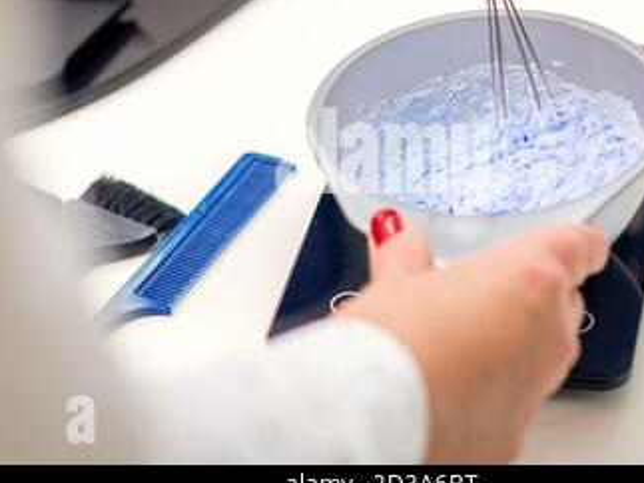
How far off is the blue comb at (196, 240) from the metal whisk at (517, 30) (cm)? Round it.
17

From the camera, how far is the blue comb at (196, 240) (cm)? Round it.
80

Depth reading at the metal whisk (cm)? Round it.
81

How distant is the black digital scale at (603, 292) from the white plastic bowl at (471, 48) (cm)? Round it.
13

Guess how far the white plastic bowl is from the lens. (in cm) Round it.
82

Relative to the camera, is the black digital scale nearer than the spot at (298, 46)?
Yep.

